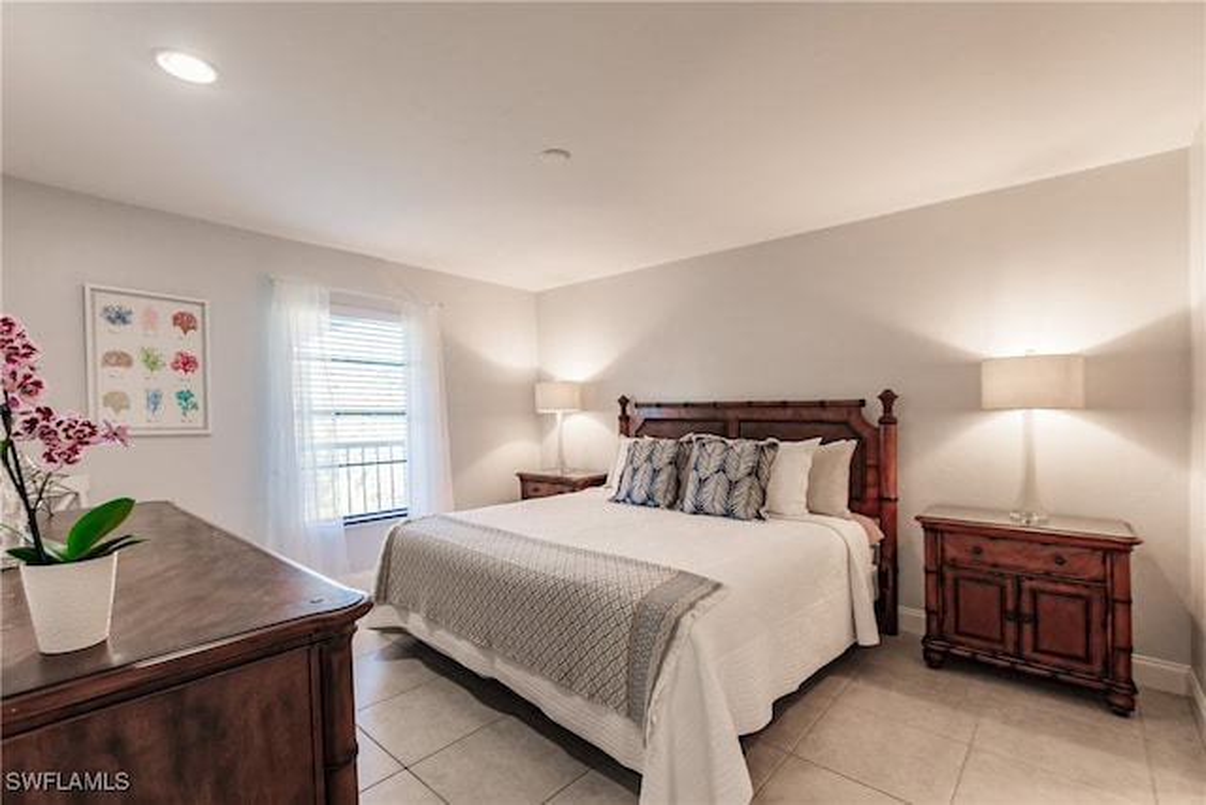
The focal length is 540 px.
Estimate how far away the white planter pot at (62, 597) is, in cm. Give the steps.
Edge pixels: (67, 563), (67, 653)
Actual span ≈ 13.4 cm
Apparent span = 653 - 563 = 90 px
Distance from the camera = focal length · actual span / apparent span = 540 · 13.4 / 90 = 80.4 cm
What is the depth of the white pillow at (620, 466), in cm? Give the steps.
Edge pixels: (630, 437), (607, 487)
Actual span ≈ 39.2 cm
Apparent span = √((630 - 607)² + (487 - 437)²) = 55 px
Distance from the camera = focal length · actual span / apparent span = 540 · 39.2 / 55 = 384.9 cm
